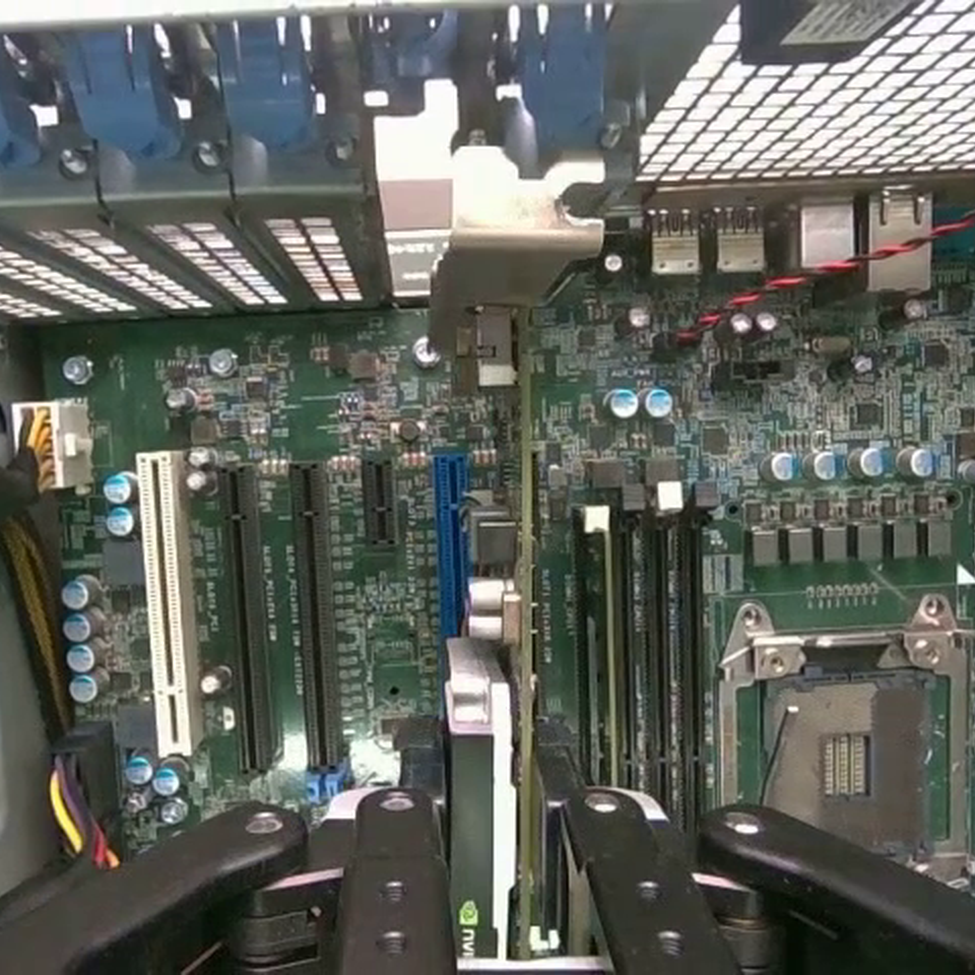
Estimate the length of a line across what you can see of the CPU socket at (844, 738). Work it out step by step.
Actual span ~ 7.7 cm
Edge pixels: (720, 738), (967, 738)
Apparent span = 967 - 720 = 247 px
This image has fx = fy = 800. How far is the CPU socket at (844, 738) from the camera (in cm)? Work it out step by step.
Depth = focal length * actual span / apparent span = 800 * 7.7 / 247 = 24.9 cm
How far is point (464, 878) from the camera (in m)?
0.129
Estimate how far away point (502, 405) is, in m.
0.232
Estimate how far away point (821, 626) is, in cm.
23.8
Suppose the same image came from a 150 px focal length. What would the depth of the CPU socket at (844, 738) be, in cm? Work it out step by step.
Depth = focal length * actual span / apparent span = 150 * 7.7 / 247 = 4.7 cm
